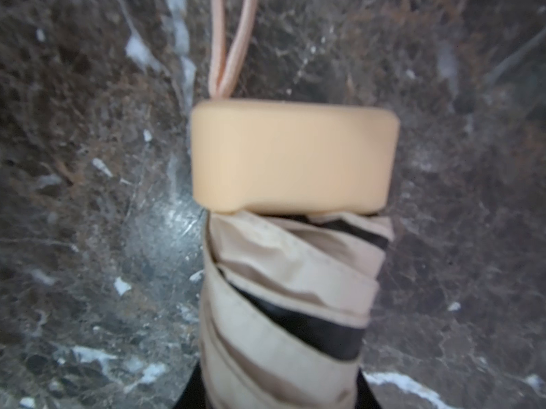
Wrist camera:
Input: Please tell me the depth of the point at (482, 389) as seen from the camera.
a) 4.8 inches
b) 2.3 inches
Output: a) 4.8 inches
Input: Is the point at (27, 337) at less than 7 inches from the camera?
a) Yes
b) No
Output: a) Yes
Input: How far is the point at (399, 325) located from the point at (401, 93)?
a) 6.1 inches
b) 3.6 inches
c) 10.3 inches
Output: b) 3.6 inches
